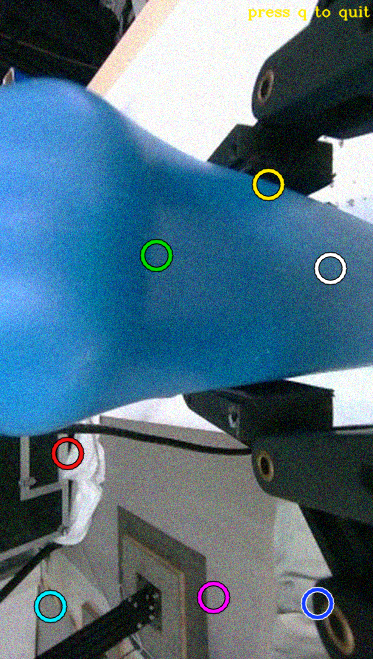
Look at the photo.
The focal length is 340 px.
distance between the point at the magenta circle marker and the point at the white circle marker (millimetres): 1526
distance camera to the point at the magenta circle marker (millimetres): 1229
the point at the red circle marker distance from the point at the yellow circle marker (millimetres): 2011
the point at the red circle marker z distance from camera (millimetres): 1836
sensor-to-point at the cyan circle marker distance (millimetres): 2343
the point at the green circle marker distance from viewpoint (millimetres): 45
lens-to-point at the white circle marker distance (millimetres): 74
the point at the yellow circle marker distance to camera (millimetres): 73
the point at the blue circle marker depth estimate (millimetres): 55
